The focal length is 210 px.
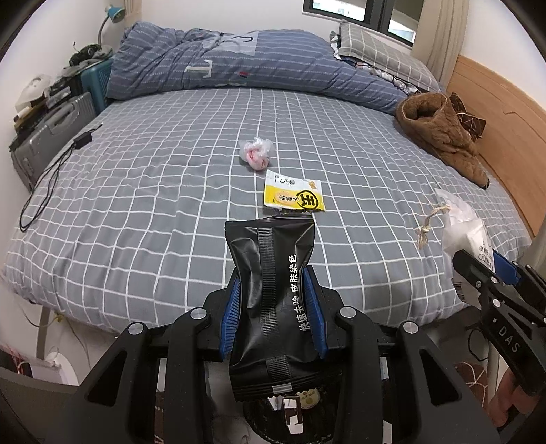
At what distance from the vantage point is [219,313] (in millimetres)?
78

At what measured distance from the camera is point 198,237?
0.987 ft

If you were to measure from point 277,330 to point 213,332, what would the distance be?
39 mm

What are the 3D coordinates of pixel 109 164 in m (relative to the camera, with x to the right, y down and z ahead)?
(-0.408, -0.145, 0.400)

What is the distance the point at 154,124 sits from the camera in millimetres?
551

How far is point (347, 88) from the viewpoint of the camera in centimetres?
78.7

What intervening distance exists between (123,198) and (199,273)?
229 millimetres

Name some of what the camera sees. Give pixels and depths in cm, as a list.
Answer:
- brown garment (443, 135): 54.9 cm
- crumpled pink-and-white wad (255, 156): 39.2 cm
- bed (153, 204): 33.3 cm
- yellow wrapper (295, 197): 37.1 cm
- black packet (271, 294): 10.8 cm

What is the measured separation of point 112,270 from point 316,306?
31.0cm

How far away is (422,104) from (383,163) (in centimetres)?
43.0

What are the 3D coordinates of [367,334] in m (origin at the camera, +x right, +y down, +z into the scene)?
(0.033, 0.039, 0.061)

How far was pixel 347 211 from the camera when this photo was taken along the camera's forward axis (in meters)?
0.374

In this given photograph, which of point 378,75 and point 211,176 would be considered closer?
point 211,176

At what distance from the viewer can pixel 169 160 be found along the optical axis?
42.0 centimetres

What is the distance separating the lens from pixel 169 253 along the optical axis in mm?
279

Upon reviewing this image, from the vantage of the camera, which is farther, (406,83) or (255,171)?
(406,83)

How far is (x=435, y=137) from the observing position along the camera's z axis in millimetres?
569

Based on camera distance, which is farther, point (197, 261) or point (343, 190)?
point (343, 190)
